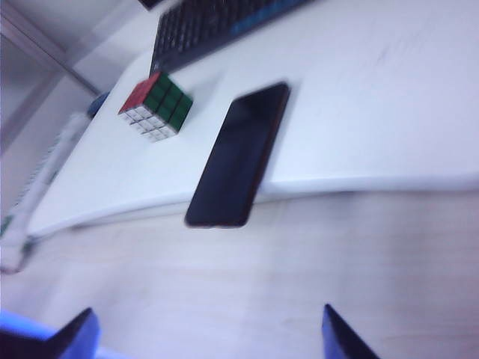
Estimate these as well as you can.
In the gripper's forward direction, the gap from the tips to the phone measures twenty-one centimetres.
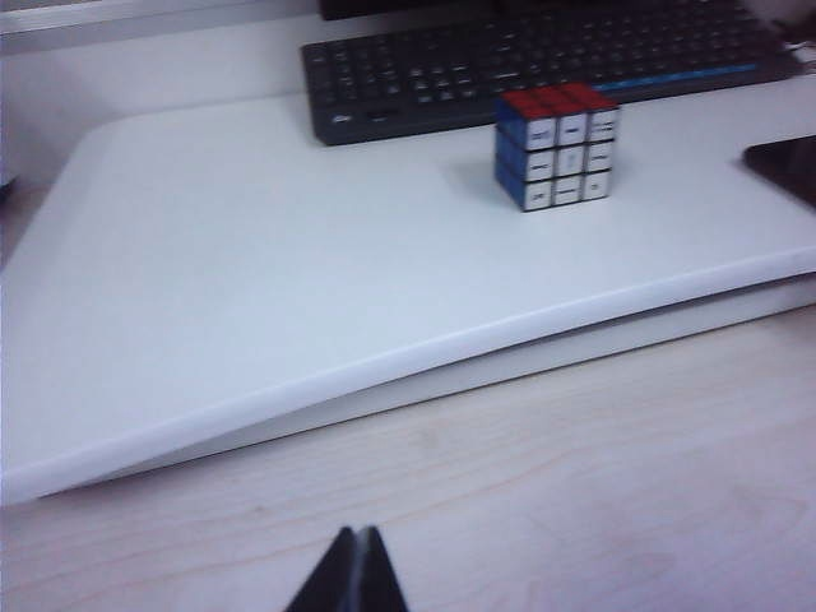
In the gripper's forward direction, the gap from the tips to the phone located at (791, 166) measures twenty-nine centimetres.
